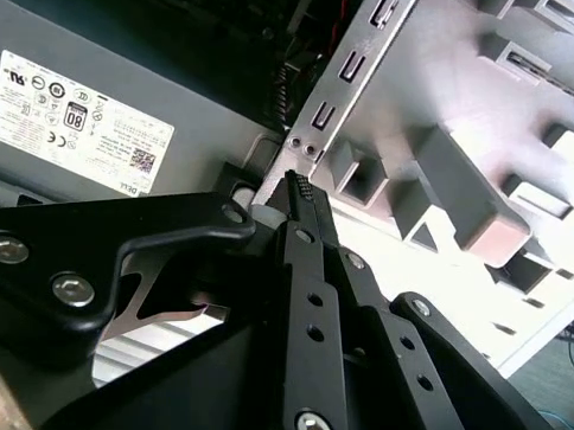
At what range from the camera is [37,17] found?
186 mm

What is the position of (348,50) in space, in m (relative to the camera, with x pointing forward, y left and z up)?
(0.180, -0.023, 0.062)

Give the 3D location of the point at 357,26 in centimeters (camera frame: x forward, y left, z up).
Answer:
(17.5, -2.6, 6.9)

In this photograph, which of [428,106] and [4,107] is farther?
[428,106]

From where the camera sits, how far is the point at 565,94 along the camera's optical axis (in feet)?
1.161

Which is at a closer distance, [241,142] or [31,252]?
[31,252]

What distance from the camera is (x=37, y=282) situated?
0.234ft

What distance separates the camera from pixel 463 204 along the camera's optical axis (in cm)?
28.2

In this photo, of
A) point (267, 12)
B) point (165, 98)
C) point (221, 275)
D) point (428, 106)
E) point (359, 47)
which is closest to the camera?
point (221, 275)

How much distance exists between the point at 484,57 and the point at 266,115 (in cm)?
20.2

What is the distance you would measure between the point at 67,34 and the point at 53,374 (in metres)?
0.163

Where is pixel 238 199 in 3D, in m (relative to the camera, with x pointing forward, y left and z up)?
(0.213, 0.022, 0.007)

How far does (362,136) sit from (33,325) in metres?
0.328

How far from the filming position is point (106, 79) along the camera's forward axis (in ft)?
0.650

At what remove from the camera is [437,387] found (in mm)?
86

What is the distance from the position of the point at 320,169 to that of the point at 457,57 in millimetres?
128

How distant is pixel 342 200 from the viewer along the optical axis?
402 mm

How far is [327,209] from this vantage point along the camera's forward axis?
0.154 meters

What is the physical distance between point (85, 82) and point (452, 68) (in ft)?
0.842

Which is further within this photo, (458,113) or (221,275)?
(458,113)

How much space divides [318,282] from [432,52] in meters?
0.287

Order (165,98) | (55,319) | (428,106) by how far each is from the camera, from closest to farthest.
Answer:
1. (55,319)
2. (165,98)
3. (428,106)

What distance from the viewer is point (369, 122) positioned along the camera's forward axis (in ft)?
1.201
